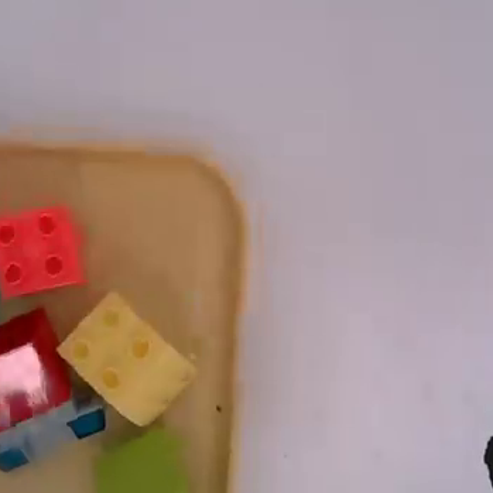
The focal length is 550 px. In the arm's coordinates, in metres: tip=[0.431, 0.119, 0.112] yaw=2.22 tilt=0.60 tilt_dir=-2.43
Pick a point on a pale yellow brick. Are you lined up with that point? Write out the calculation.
Pale yellow brick: pixel (127, 358)
Going straight down, the gripper lands at: (220, 380)
Error right in the picture ≈ -0.035 m
Error up in the picture ≈ 0.010 m
Picture right, in the arm's axes = (cos(yaw), sin(yaw)) = (cos(2.22), sin(2.22)) = (-0.605, 0.797)
Picture up, in the arm's axes = (-sin(yaw), cos(yaw)) = (-0.797, -0.605)
Move = error right × picture right + error up × picture up = -0.035 × (-0.605, 0.797) + 0.010 × (-0.797, -0.605) = (0.013, -0.034) m
Target = tip + move = (0.431, 0.119) + (0.013, -0.034) = (0.444, 0.085) m
Length of the move = √(0.013² + (-0.034)²) = 0.036 m
Lined up (within 0.02 m)? 0.036 ≥ 0.02, so no
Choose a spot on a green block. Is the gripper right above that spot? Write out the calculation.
Green block: pixel (146, 489)
Going straight down, the gripper lands at: (220, 380)
Error right in the picture ≈ -0.027 m
Error up in the picture ≈ -0.037 m
Picture right, in the arm's axes = (cos(yaw), sin(yaw)) = (cos(2.22), sin(2.22)) = (-0.605, 0.797)
Picture up, in the arm's axes = (-sin(yaw), cos(yaw)) = (-0.797, -0.605)
Move = error right × picture right + error up × picture up = -0.027 × (-0.605, 0.797) + (-0.037) × (-0.797, -0.605) = (0.046, 0.001) m
Target = tip + move = (0.431, 0.119) + (0.046, 0.001) = (0.477, 0.120) m
Length of the move = √(0.046² + 0.001²) = 0.046 m
Lined up (within 0.02 m)? 0.046 ≥ 0.02, so no
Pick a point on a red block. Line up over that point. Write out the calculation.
Red block: pixel (14, 370)
Going straight down, the gripper lands at: (220, 380)
Error right in the picture ≈ -0.077 m
Error up in the picture ≈ 0.006 m
Picture right, in the arm's axes = (cos(yaw), sin(yaw)) = (cos(2.22), sin(2.22)) = (-0.605, 0.797)
Picture up, in the arm's axes = (-sin(yaw), cos(yaw)) = (-0.797, -0.605)
Move = error right × picture right + error up × picture up = -0.077 × (-0.605, 0.797) + 0.006 × (-0.797, -0.605) = (0.042, -0.065) m
Target = tip + move = (0.431, 0.119) + (0.042, -0.065) = (0.473, 0.054) m
Length of the move = √(0.042² + (-0.065)²) = 0.077 m
Lined up to begin with (within 0.02 m)? 0.077 ≥ 0.02, so no
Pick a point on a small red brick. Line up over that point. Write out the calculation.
Small red brick: pixel (36, 252)
Going straight down, the gripper lands at: (220, 380)
Error right in the picture ≈ -0.072 m
Error up in the picture ≈ 0.052 m
Picture right, in the arm's axes = (cos(yaw), sin(yaw)) = (cos(2.22), sin(2.22)) = (-0.605, 0.797)
Picture up, in the arm's axes = (-sin(yaw), cos(yaw)) = (-0.797, -0.605)
Move = error right × picture right + error up × picture up = -0.072 × (-0.605, 0.797) + 0.052 × (-0.797, -0.605) = (0.002, -0.089) m
Target = tip + move = (0.431, 0.119) + (0.002, -0.089) = (0.433, 0.030) m
Length of the move = √(0.002² + (-0.089)²) = 0.089 m
Lined up to begin with (within 0.02 m)? 0.089 ≥ 0.02, so no
